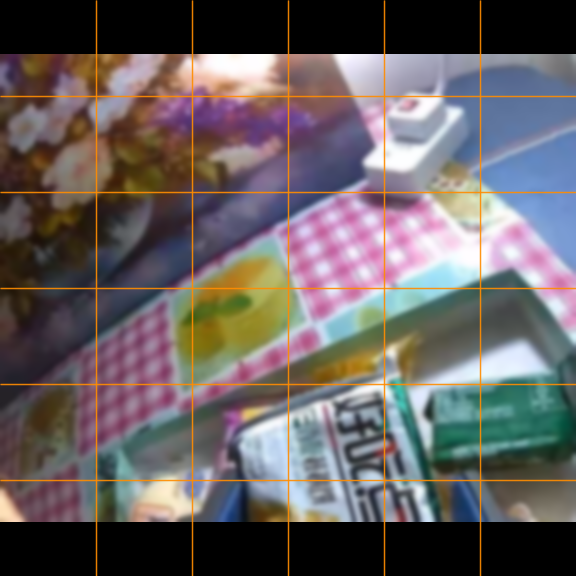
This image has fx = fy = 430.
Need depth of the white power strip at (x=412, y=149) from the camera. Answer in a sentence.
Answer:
The camera's distance to the white power strip at (x=412, y=149) comes out to 13.3 inches.
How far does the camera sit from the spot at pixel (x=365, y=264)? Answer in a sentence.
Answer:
The estimated depth of the spot at pixel (x=365, y=264) from the camera is 12.7 inches.
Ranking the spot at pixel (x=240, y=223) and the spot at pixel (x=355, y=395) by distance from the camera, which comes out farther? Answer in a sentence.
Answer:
When the spot at pixel (x=240, y=223) and the spot at pixel (x=355, y=395) are compared by camera distance, the farther is the spot at pixel (x=240, y=223).
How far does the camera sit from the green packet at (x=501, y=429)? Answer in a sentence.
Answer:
The range from the camera to the green packet at (x=501, y=429) is 7.0 inches.
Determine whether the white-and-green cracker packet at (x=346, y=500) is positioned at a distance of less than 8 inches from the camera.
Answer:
Yes.
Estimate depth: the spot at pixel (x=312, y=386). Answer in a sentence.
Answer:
The spot at pixel (x=312, y=386) lies at roughly 10.1 inches from the camera.
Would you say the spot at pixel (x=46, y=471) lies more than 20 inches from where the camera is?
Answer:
No.
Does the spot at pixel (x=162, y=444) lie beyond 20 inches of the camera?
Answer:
No.
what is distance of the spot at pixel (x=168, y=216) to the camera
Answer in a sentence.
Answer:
The image puts the spot at pixel (x=168, y=216) at a depth of 15.3 inches.
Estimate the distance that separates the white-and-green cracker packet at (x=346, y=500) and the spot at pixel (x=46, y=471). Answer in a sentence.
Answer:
The Euclidean distance from the white-and-green cracker packet at (x=346, y=500) to the spot at pixel (x=46, y=471) measures 15.1 inches.
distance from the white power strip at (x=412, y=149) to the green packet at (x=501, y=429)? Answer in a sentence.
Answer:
The distance separating the white power strip at (x=412, y=149) and the green packet at (x=501, y=429) is roughly 9.6 inches.
